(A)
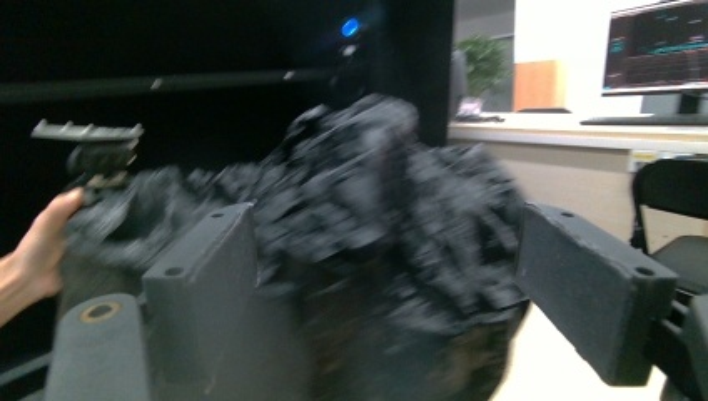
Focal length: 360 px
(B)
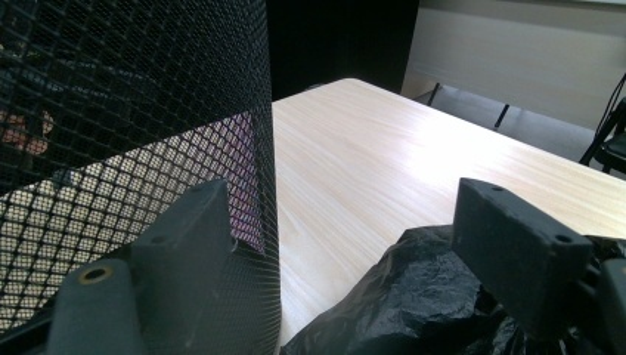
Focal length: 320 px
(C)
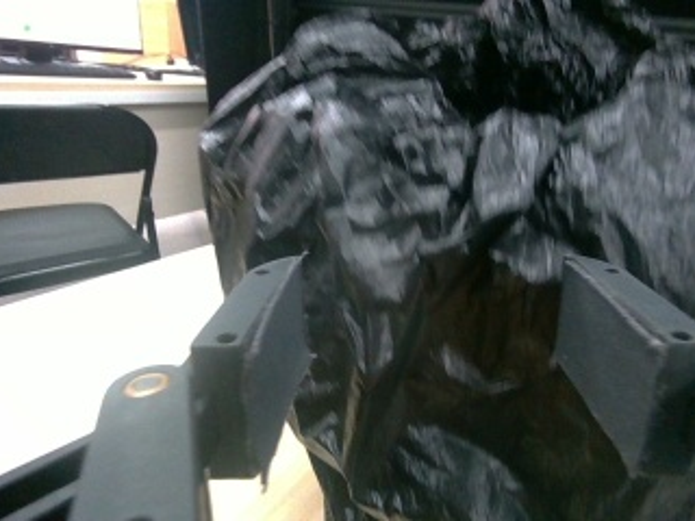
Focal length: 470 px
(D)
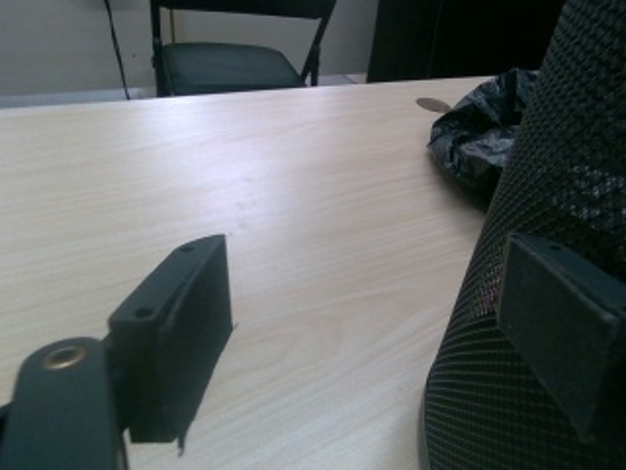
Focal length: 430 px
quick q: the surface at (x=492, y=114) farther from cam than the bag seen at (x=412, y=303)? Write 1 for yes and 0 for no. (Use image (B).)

1

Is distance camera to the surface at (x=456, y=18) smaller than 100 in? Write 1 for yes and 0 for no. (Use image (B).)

1

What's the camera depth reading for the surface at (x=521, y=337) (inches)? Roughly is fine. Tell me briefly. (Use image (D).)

Somewhere near 4 in.

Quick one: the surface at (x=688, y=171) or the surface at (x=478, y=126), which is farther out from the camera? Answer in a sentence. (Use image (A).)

That would be the surface at (x=478, y=126).

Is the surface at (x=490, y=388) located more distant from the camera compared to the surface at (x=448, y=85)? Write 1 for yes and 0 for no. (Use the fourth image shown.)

0

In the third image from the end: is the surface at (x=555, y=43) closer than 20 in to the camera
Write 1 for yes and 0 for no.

0

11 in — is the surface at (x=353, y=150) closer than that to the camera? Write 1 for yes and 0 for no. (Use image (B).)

0

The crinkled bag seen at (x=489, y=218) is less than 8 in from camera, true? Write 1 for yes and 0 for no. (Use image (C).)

1

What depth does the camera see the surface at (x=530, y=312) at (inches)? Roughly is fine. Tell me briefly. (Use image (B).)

Depth: 3 in.

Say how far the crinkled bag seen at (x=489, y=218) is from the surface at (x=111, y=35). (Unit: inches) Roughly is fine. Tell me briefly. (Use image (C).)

Roughly 84 in.

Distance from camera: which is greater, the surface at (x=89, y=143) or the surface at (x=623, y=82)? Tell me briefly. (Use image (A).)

The surface at (x=623, y=82), I'd say.

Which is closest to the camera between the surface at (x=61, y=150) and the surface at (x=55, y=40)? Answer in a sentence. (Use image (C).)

The closer one is the surface at (x=61, y=150).

